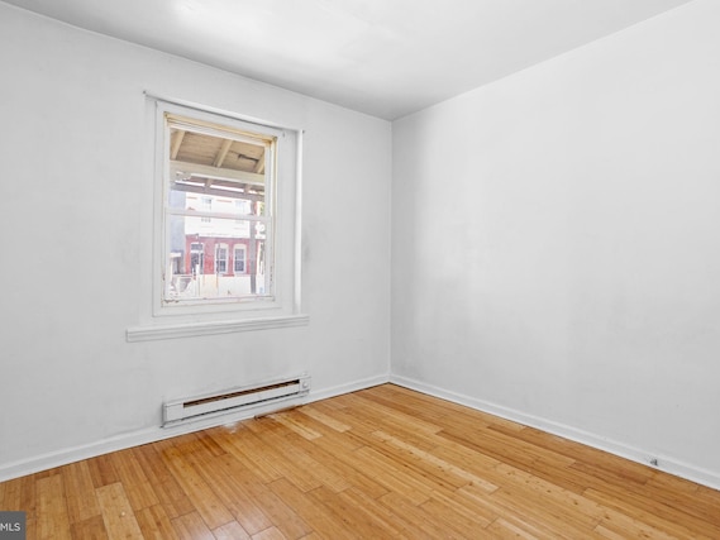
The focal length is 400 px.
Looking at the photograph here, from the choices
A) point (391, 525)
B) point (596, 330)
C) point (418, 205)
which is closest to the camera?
point (391, 525)

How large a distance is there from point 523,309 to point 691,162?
1390 mm

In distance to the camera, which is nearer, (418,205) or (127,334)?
(127,334)

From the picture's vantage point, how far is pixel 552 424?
300 centimetres

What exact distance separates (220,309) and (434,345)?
2.01 m

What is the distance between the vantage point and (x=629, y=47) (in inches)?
104

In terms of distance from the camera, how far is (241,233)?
333cm

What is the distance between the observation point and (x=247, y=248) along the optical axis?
3.38 metres

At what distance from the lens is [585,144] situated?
2851mm

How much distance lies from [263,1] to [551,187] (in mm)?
2332

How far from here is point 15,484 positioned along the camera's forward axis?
6.98 feet

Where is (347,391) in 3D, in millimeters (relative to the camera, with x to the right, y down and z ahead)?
(-130, 1187, 3869)

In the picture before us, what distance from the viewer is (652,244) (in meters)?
2.56

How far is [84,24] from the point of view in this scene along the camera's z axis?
243cm

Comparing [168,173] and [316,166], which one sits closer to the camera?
[168,173]

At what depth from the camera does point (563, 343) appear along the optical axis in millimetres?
2964

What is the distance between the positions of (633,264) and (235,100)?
122 inches

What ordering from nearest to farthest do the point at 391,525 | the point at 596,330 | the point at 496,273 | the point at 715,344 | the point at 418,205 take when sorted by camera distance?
the point at 391,525 → the point at 715,344 → the point at 596,330 → the point at 496,273 → the point at 418,205

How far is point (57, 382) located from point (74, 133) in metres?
1.57

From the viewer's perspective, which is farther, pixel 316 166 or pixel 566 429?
pixel 316 166

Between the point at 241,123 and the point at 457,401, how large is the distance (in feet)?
10.1

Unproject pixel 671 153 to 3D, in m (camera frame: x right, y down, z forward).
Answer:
(1.88, -0.71, 2.49)

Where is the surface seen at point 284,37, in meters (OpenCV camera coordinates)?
(-0.52, -1.57, 2.65)
